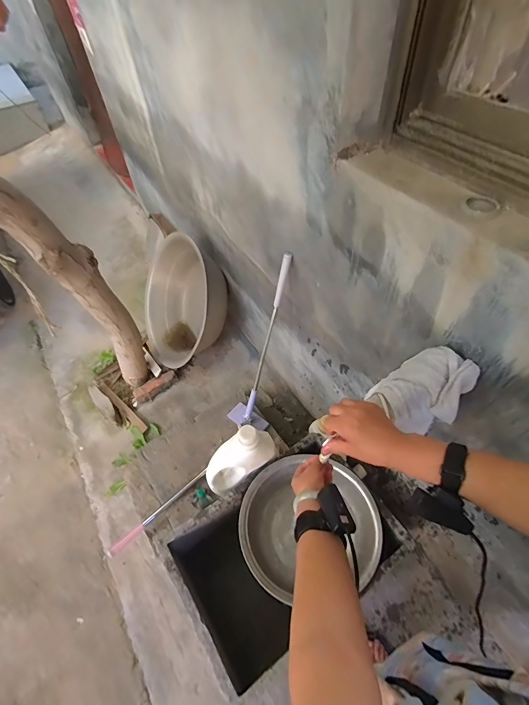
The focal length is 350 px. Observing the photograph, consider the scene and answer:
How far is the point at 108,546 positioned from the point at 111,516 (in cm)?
12.4

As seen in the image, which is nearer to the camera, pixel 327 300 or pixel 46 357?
pixel 327 300

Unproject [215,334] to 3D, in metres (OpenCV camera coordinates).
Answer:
(-0.268, -0.100, 1.908)

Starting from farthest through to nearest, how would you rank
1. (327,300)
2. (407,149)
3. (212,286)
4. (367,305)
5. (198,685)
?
1. (212,286)
2. (198,685)
3. (327,300)
4. (367,305)
5. (407,149)

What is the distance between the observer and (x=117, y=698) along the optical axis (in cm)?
124.0

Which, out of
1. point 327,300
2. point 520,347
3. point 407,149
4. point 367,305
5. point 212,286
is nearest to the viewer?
point 520,347

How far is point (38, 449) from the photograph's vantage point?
179.4cm

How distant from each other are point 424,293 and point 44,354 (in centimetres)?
231.3

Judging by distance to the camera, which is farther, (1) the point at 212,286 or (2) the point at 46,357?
(2) the point at 46,357

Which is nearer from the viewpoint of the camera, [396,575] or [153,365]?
[396,575]

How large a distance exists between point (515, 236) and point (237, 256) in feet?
3.54

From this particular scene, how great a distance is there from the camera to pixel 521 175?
1.917 feet

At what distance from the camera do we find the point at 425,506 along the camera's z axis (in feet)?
1.48

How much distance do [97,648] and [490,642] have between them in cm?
138.1

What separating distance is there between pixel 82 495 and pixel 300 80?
5.906 feet

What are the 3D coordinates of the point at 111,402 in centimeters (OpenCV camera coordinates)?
(-80.1, 26.4, 183.9)

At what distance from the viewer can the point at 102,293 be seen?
1409mm

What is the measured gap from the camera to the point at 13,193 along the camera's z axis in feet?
3.41

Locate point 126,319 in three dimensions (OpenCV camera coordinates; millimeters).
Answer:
(-608, -144, 1549)

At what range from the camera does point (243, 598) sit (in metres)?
1.07

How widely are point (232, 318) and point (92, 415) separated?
0.92 meters

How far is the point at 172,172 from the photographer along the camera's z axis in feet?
5.54

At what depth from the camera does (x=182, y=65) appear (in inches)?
43.07
